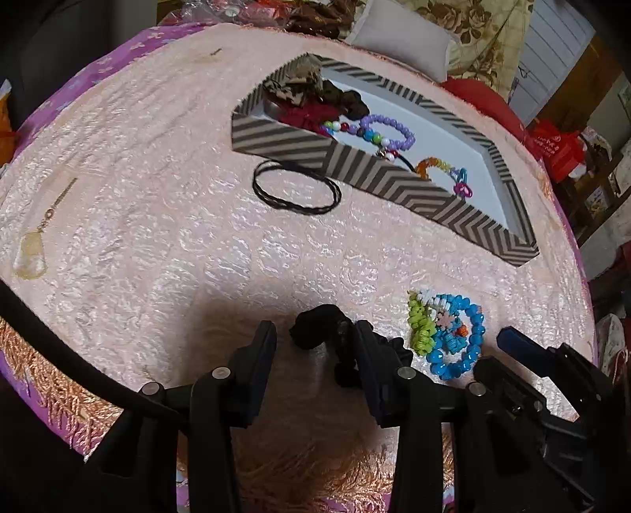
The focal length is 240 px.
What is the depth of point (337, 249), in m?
0.160
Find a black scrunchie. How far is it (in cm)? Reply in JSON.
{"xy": [275, 202], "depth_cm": 16.3}
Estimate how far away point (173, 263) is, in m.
0.128
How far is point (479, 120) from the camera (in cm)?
42.6
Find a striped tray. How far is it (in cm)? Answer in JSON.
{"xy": [272, 139], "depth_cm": 16.1}
